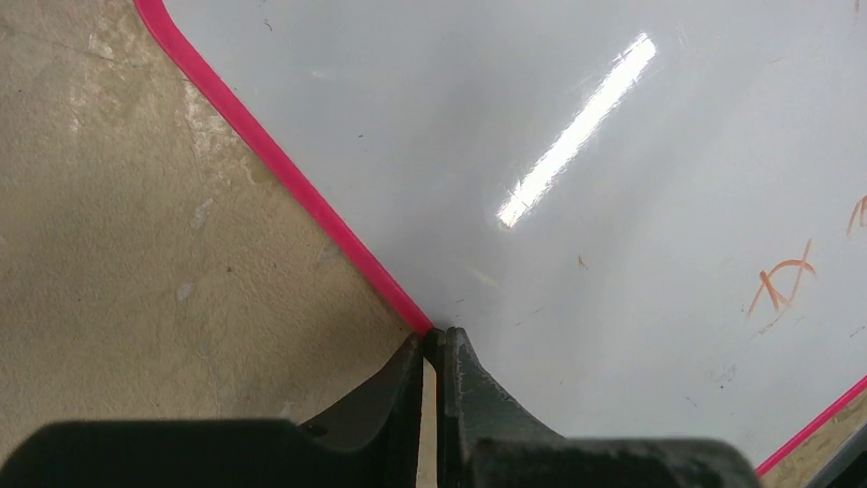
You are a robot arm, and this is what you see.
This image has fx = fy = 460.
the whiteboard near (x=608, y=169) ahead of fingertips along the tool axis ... 4.1 cm
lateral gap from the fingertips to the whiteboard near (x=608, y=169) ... right 5.5 cm
